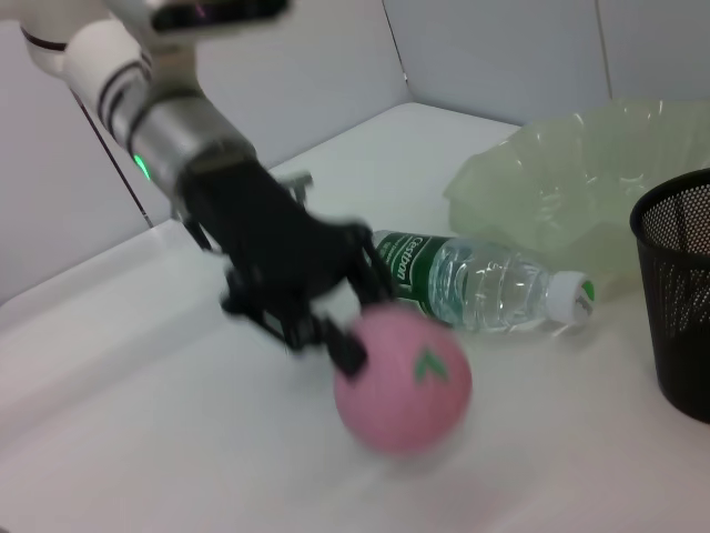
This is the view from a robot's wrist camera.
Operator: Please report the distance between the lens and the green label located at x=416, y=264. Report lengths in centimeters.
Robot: I'd say 46.1 cm.
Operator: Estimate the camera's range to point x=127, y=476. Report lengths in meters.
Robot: About 0.463 m from the camera.
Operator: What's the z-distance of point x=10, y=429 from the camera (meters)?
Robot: About 0.566 m.
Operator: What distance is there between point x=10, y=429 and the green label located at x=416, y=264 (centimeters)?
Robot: About 37.3 cm apart.
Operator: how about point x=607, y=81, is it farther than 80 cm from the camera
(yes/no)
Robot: No.
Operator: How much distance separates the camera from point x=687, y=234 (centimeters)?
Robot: Around 36.0 cm.
